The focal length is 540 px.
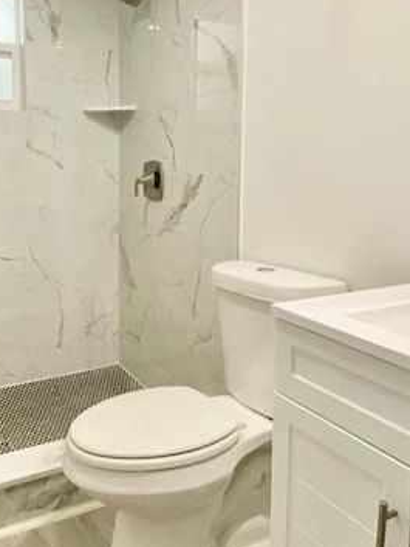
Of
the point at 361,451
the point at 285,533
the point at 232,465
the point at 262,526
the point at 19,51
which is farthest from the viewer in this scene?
the point at 19,51

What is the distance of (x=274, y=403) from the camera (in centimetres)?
120

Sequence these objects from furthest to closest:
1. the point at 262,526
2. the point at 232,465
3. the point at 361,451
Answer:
the point at 262,526 > the point at 232,465 > the point at 361,451

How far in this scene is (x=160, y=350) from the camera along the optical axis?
252 cm

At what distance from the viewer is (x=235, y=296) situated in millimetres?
1710

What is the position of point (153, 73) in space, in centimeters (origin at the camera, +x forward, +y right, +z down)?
(230, -23, -90)

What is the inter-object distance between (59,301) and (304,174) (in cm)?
146

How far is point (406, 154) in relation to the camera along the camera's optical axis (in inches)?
55.6

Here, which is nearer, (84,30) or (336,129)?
(336,129)

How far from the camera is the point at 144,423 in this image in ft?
4.95

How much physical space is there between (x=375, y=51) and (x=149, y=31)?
1.20 meters

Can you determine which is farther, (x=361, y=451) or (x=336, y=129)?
(x=336, y=129)

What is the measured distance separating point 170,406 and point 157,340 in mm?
942

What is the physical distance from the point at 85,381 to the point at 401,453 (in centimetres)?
197

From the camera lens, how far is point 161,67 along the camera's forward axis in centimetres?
225

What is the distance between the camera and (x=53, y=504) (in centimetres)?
187

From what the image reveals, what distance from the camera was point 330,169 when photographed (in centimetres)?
162

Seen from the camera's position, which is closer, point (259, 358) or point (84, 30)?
point (259, 358)

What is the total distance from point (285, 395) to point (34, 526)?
113 cm

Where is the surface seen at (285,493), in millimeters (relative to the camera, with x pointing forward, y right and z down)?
(1212, 150, 434)

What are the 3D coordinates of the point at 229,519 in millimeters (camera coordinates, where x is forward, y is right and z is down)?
(1725, 53, 702)

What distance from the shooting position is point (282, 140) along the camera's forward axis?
5.75ft

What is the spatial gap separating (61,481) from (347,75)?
61.5 inches
